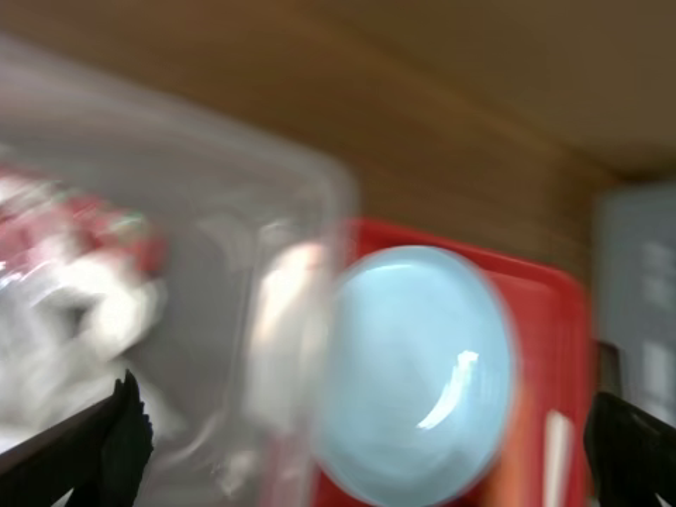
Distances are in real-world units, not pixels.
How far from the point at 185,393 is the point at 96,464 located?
203 millimetres

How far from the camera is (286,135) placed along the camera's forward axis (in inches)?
12.78

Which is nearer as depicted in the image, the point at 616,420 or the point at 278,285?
the point at 616,420

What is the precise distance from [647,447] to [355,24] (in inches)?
13.76

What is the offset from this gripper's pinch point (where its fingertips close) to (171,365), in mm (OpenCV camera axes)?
(-102, 31, 177)

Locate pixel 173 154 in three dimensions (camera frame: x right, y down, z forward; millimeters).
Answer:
(-100, -61, 284)

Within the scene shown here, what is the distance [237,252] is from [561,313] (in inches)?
12.00

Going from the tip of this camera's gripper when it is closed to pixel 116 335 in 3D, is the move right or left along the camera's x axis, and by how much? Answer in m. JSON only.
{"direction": "left", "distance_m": 0.119}

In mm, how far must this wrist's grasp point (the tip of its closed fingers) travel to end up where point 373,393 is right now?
239

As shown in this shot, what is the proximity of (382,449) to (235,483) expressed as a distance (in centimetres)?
10.2

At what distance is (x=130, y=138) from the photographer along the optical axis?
10.75 inches

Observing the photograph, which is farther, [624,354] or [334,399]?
[624,354]

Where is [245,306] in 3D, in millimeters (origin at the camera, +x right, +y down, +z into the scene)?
(-58, 33, 293)

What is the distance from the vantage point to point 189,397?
27.4 centimetres

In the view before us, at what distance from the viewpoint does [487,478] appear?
34.9cm

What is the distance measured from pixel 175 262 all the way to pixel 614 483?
9.87 inches

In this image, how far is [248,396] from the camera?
286 millimetres

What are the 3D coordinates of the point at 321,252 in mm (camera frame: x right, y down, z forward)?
(-11, -1, 317)

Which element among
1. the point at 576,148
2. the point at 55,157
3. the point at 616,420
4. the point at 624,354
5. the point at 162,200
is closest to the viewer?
the point at 616,420

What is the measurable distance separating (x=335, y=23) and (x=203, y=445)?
0.311 meters

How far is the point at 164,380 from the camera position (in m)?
0.270

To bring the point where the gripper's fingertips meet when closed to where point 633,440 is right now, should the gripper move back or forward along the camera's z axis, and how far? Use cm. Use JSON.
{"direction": "back", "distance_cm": 2.0}

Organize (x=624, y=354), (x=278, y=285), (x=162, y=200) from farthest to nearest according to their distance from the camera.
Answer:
(x=624, y=354) > (x=278, y=285) > (x=162, y=200)

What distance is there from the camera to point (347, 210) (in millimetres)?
336

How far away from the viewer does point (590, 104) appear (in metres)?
0.383

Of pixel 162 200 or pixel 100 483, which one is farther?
pixel 162 200

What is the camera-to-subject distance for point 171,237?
280 millimetres
